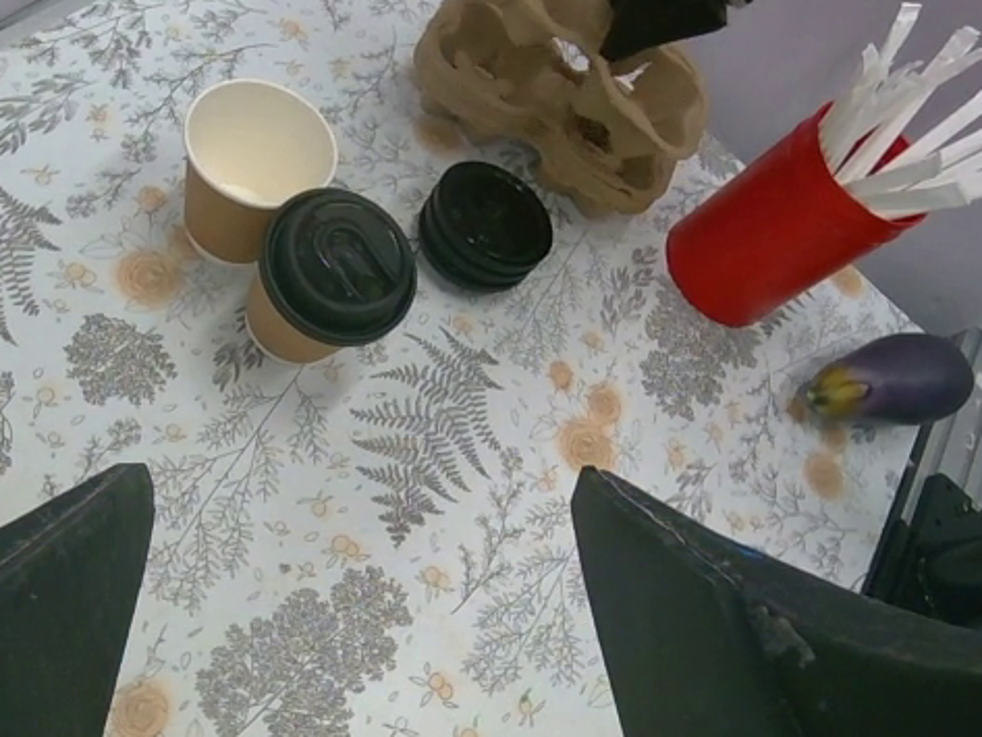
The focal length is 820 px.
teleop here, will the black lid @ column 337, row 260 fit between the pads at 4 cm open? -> No
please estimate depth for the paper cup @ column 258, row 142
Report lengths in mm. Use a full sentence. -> In this image, the depth of the paper cup @ column 258, row 142 is roughly 468 mm.
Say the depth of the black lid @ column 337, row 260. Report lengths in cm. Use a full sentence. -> Seen from the camera, the black lid @ column 337, row 260 lies at a depth of 42.5 cm.
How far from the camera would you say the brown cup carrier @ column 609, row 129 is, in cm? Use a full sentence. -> The brown cup carrier @ column 609, row 129 sits 57.3 cm from the camera.
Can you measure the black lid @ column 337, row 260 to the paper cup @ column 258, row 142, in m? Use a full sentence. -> The direct distance between the black lid @ column 337, row 260 and the paper cup @ column 258, row 142 works out to 0.099 m.
